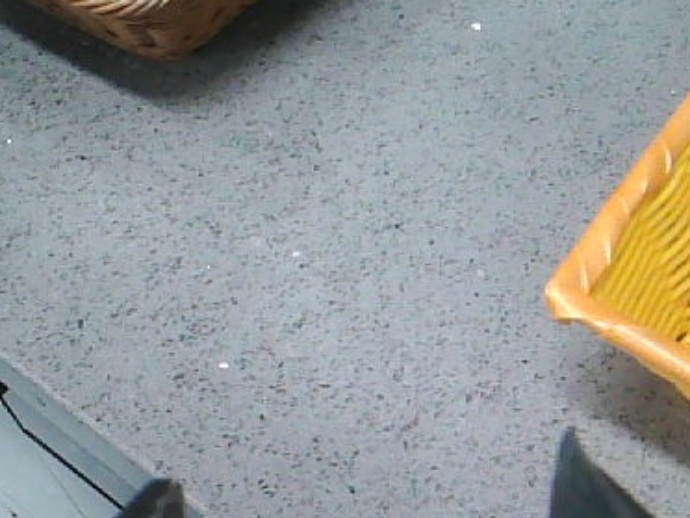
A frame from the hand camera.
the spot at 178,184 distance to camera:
0.43 m.
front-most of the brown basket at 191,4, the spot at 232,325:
The spot at 232,325.
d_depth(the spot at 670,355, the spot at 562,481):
0.16 m.
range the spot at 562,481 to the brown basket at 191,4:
0.37 m.
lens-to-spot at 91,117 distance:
0.47 m.
